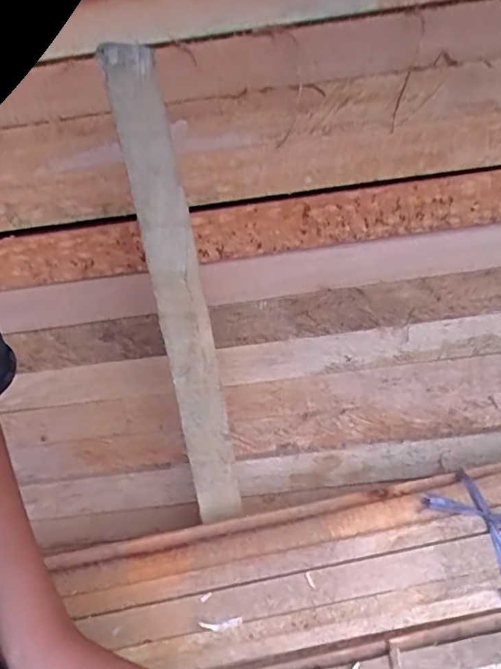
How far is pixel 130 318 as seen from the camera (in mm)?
666

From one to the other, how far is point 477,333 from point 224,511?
0.368 m

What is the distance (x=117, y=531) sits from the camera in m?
0.724

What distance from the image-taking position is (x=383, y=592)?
1.683 ft

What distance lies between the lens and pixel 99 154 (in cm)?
61.6

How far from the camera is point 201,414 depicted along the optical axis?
580 millimetres

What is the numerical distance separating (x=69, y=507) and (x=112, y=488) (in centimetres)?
5.9

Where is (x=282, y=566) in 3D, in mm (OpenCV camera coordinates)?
(31, 227, 531)

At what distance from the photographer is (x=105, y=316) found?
26.26 inches

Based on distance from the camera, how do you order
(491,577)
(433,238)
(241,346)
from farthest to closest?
(241,346)
(433,238)
(491,577)

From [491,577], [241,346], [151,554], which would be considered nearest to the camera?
[491,577]

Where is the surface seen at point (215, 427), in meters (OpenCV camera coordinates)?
(-0.038, 0.100, 0.588)

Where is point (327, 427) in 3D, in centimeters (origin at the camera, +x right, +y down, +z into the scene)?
(10.0, 12.1, 70.7)

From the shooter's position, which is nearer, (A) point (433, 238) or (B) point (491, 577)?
(B) point (491, 577)

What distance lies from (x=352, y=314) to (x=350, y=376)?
0.079 metres

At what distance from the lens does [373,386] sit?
27.03 inches

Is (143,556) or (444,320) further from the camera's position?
(444,320)

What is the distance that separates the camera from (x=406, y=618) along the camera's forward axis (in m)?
0.518

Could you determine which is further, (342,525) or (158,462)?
(158,462)

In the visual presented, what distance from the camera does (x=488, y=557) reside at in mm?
511

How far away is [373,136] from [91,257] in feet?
1.147

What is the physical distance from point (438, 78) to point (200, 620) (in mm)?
623

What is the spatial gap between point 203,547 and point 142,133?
399mm
